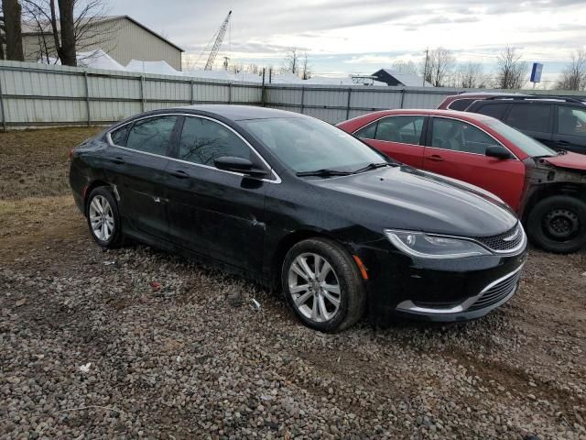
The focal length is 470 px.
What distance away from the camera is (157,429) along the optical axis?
244 centimetres

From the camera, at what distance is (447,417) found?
8.47 feet

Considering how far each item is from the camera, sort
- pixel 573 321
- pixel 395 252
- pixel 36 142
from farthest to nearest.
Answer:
pixel 36 142, pixel 573 321, pixel 395 252

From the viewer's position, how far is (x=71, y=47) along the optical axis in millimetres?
18688

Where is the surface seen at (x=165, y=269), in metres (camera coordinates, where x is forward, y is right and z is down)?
(4.53, -1.24, 0.47)

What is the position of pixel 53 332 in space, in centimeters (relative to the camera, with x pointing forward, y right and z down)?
(335, -172, 80)

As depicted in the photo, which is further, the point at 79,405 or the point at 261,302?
the point at 261,302

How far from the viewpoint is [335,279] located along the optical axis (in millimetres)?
3285

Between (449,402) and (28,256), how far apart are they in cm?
427

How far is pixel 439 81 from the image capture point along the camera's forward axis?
64.9 m

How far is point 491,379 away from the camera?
2938mm

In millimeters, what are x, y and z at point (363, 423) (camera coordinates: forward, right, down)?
(2523, 378, 1094)

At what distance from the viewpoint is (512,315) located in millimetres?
3805

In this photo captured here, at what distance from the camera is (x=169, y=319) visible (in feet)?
11.7

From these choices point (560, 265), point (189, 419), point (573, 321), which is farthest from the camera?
point (560, 265)

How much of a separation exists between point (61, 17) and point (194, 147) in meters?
17.8

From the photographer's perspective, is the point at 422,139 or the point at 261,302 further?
the point at 422,139

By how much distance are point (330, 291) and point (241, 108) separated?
2.10 m

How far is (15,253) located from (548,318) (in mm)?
5145

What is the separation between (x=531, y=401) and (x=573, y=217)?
337cm

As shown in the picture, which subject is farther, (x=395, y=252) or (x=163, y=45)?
(x=163, y=45)

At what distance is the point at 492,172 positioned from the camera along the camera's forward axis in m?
5.46

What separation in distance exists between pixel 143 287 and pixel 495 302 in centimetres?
288
